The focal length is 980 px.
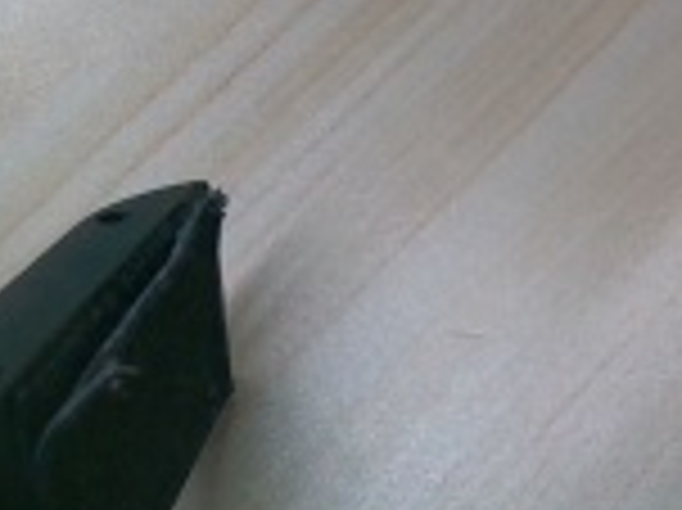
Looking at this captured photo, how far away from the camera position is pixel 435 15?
125 millimetres

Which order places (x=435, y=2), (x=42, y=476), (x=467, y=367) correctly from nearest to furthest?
(x=42, y=476) < (x=467, y=367) < (x=435, y=2)

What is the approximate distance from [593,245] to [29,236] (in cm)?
6.5

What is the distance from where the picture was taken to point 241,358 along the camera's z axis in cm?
11.0

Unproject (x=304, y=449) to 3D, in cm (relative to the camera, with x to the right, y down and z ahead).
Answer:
(-0.3, 2.0, 10.5)

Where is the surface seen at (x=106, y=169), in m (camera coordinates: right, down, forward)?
(-0.027, -0.010, 0.122)

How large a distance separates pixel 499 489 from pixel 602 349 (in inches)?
0.73

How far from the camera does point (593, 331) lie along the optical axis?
0.106 m

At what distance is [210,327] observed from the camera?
92 millimetres

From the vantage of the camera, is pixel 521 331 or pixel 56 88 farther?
pixel 56 88

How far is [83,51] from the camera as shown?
130 mm

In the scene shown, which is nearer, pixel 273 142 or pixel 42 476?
pixel 42 476

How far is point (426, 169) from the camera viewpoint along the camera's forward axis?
0.117 meters

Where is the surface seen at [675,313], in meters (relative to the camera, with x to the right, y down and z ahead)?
(0.037, 0.007, 0.105)

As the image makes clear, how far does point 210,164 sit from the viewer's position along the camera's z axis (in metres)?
0.120

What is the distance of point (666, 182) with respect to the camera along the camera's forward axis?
112mm

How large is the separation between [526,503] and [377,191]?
0.039 metres

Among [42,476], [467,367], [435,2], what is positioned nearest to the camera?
[42,476]

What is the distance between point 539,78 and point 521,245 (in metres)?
0.023

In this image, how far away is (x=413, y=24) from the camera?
4.94 inches

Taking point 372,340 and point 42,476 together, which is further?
point 372,340
